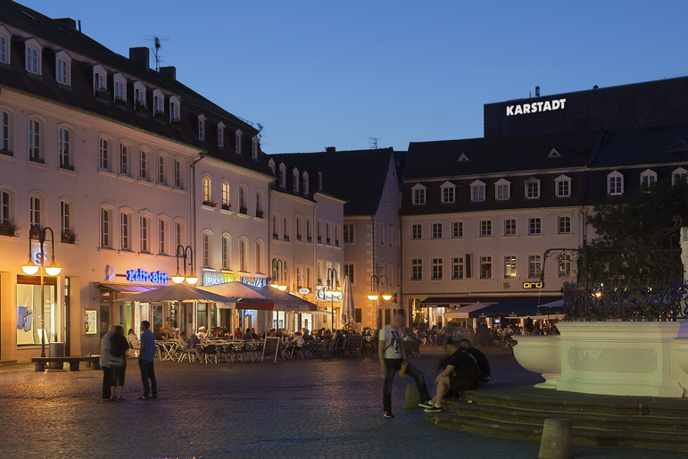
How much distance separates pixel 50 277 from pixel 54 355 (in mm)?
2739

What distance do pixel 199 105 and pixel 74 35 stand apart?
25.6 ft

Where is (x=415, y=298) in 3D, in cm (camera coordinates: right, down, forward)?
(464, 449, 7911)

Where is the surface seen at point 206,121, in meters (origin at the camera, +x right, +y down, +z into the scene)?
(-6.07, -4.79, 54.65)

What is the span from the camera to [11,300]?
125 feet

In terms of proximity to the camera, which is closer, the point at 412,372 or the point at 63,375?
the point at 412,372

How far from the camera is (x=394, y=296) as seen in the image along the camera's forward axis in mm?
78167

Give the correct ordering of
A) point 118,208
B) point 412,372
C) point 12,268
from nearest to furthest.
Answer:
point 412,372 < point 12,268 < point 118,208

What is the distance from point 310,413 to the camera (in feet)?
65.9

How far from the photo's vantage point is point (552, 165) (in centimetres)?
7746

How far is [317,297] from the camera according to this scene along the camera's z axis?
67416mm

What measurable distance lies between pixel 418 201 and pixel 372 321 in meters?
8.80

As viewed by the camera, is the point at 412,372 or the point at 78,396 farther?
the point at 78,396

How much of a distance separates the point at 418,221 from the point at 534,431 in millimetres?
64435

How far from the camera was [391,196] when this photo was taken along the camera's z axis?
78072 mm

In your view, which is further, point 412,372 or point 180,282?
point 180,282

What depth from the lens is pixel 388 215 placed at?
7743 cm

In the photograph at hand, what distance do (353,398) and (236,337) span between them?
2272cm

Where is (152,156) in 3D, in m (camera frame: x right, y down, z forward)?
(-7.52, -2.85, 48.53)

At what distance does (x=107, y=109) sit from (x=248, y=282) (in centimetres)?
1474

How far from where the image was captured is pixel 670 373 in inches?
643

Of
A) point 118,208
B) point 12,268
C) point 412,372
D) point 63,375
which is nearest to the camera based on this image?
point 412,372

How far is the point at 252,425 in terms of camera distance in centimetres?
1818
